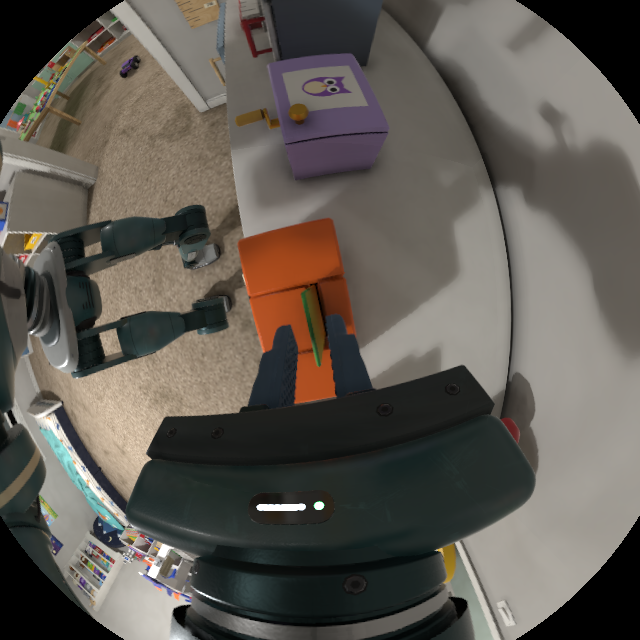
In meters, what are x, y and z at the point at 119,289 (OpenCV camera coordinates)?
(-1.271, -0.193, 1.026)

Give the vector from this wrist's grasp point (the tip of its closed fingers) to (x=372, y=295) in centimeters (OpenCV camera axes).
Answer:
(7.7, -4.2, 15.0)

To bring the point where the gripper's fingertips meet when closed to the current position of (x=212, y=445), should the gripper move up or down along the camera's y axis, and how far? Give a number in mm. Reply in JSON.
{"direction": "down", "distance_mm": 29}

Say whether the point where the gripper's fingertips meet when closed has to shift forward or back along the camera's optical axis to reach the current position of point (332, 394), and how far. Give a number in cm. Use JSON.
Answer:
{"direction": "forward", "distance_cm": 6.4}

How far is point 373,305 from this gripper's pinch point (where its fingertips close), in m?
0.17

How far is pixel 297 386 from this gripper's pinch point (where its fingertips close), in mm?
86

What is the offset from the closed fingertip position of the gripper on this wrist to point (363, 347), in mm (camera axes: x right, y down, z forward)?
(68, 31, 164)

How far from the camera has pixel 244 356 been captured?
110.1cm

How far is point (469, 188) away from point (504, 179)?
3.09 inches

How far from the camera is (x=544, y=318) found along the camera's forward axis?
0.769 feet

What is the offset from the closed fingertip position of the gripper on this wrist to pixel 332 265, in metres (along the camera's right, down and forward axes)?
(0.017, -0.056, 0.040)

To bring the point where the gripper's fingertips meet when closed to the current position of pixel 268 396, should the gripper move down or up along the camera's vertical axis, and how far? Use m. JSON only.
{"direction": "down", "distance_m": 0.023}

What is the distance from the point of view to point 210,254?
95.1 centimetres

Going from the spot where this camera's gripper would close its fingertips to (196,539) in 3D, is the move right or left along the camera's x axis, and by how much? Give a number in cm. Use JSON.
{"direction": "left", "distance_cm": 2.2}

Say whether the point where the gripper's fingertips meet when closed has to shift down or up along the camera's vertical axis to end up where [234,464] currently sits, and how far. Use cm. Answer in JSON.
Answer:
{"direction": "down", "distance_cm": 3.1}

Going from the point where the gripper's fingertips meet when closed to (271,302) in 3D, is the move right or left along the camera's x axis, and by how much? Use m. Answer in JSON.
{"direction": "left", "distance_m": 0.038}

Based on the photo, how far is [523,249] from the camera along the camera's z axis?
0.831 feet

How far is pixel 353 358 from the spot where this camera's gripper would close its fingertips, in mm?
57

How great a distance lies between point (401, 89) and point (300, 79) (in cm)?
22.7

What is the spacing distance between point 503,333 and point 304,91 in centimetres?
46.9
